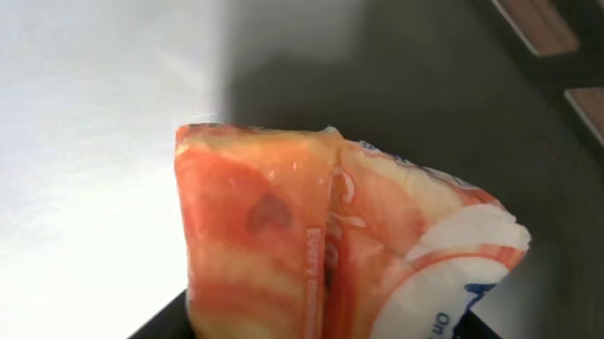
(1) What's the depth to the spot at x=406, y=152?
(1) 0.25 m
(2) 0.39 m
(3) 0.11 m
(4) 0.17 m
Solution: 3
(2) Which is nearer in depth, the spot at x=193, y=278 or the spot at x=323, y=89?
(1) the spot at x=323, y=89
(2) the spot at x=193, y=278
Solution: 2
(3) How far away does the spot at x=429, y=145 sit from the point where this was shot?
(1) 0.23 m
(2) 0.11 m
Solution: 2
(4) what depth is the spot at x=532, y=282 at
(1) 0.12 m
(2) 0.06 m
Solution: 1
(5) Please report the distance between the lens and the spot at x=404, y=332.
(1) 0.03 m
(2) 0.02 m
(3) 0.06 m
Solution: 3
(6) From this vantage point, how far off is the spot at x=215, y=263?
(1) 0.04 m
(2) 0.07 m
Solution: 2
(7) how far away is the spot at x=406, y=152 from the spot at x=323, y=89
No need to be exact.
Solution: 0.03 m
